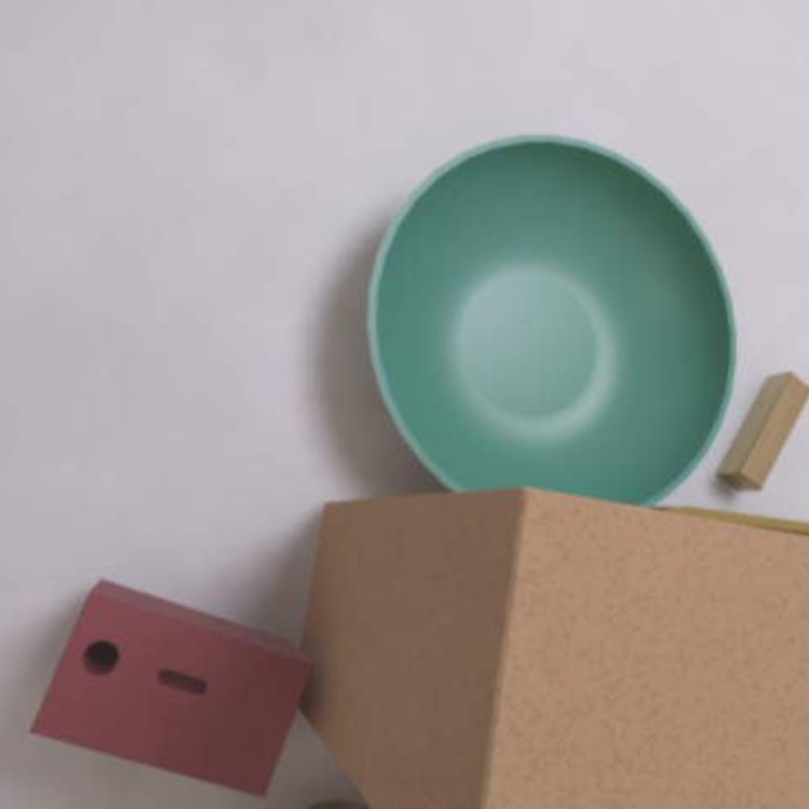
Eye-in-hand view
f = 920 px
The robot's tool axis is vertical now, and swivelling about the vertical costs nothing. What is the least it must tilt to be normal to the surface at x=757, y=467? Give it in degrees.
about 0 degrees
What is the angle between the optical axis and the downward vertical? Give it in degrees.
about 16 degrees
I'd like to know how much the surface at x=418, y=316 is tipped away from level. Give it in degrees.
about 30 degrees
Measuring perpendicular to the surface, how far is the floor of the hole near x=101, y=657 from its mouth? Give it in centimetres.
about 2 cm
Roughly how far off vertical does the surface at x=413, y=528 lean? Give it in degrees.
about 0 degrees
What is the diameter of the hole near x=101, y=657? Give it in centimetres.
about 1 cm
